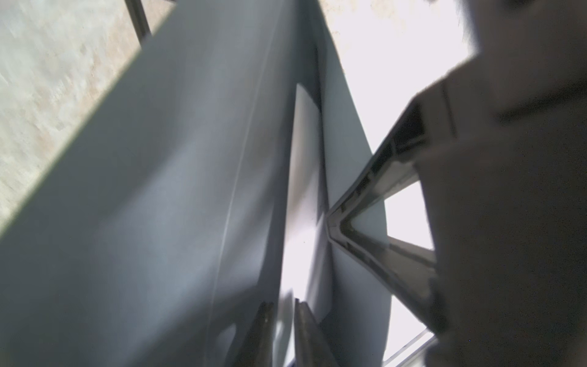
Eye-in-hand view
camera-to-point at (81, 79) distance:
289 mm.
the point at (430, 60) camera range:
318 mm.
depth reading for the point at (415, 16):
321 mm.
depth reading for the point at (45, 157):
280 mm.
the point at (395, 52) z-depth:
316 mm.
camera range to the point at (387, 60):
315 mm.
